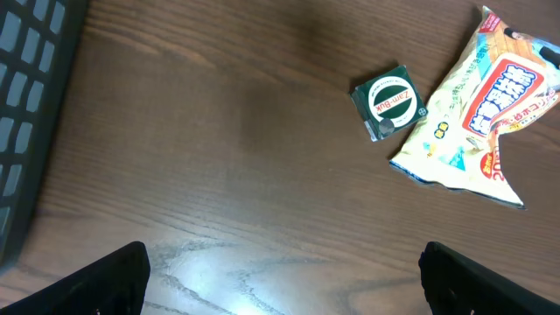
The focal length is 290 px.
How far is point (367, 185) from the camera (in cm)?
32.3
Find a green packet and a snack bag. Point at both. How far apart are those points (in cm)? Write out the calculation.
Green packet: at (386, 97), depth ≈ 30.6 cm
Snack bag: at (499, 90), depth ≈ 28.3 cm
Gap in the image plane ≈ 10.7 cm
Depth gap = 30.6 - 28.3 = 2.3 cm
Distance = sqrt(gap in the image plane^2 + depth gap^2) = sqrt(10.7^2 + 2.3^2) = 10.9 cm
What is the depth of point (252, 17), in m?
0.32
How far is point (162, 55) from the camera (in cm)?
30.6
